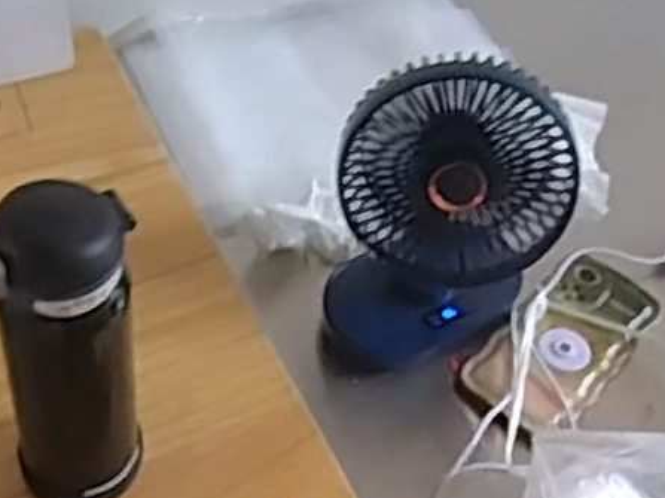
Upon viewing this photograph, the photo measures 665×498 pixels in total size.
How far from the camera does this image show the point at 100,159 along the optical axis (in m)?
0.777

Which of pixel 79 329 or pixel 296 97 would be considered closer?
pixel 79 329

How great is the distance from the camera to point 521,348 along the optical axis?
749 mm

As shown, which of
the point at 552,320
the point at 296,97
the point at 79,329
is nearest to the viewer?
the point at 79,329

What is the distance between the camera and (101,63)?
2.767 ft

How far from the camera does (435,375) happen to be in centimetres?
75.5

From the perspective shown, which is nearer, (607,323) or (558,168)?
(558,168)

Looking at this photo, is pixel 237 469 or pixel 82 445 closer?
pixel 82 445

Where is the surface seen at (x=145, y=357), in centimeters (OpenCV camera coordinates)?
(-11.6, 6.7, 67.0)

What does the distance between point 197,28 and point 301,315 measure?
0.936ft

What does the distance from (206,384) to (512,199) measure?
23.4 cm

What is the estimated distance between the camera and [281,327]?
79.7 cm

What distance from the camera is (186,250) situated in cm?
71.3

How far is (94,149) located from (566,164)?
0.333m

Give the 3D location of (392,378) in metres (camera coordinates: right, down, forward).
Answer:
(0.040, 0.088, 0.739)

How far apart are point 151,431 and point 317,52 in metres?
0.413

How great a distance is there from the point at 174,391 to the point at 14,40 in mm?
300

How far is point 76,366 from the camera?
52.1 centimetres

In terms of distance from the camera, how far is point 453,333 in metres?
0.763

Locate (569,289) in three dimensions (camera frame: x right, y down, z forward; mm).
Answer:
(172, 29, 798)

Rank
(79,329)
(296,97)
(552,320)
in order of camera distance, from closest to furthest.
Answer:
(79,329)
(552,320)
(296,97)

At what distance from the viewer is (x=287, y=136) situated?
86.0 centimetres

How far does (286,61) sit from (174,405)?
0.371 meters
